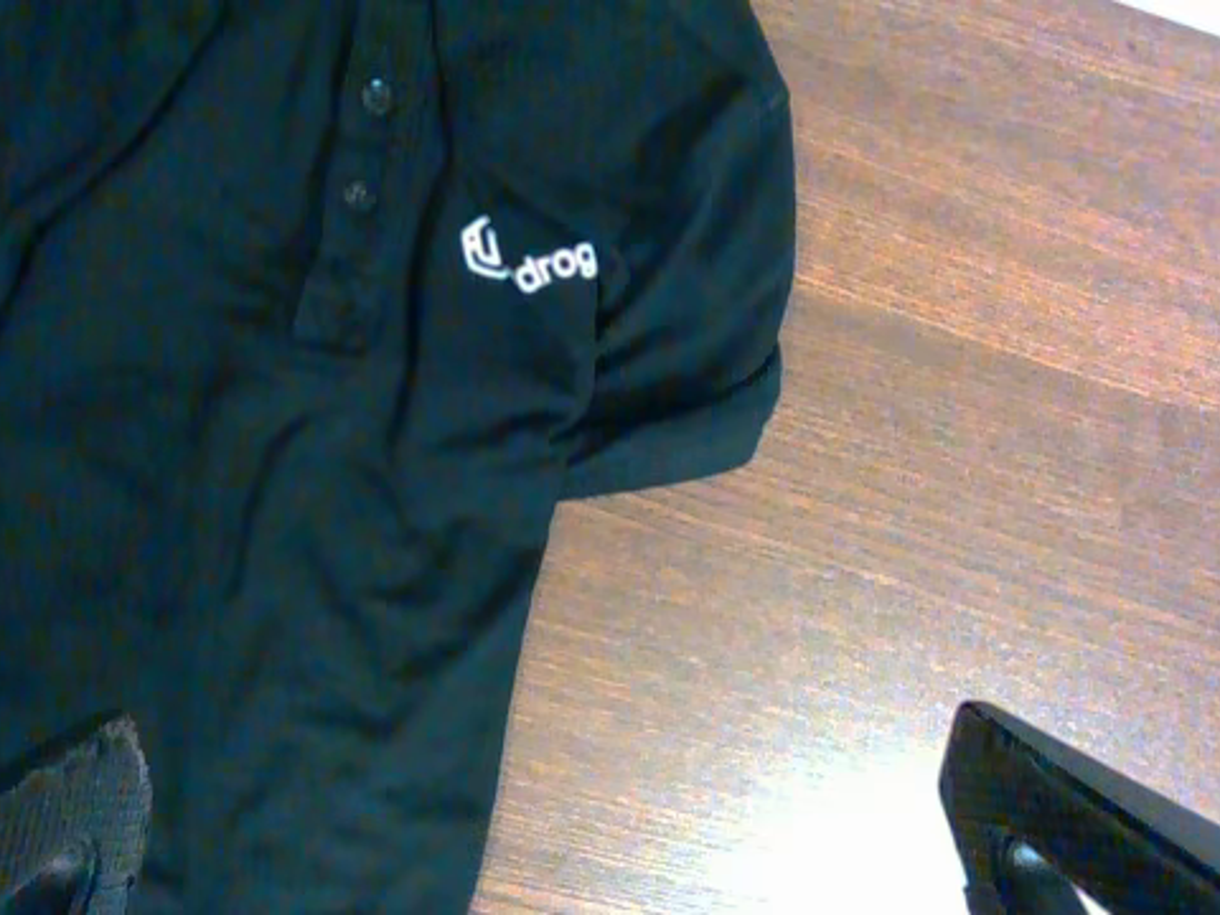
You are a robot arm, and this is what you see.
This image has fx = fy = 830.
If this photo were flipped vertically, which side of the white logo would the black polo appear on, left or right? left
Making a two-panel strip of the white logo and the black polo arranged as they are in the photo, which panel goes on the left, the white logo or the black polo? the black polo
